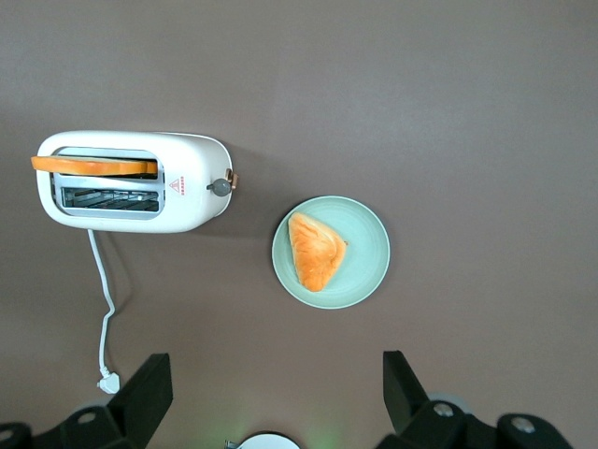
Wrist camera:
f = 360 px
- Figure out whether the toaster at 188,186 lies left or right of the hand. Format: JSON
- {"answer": "left"}
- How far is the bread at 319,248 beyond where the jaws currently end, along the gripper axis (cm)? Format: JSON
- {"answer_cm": 43.0}
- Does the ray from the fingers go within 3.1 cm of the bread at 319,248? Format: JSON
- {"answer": false}
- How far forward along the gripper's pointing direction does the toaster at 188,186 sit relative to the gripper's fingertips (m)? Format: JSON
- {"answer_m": 0.310}
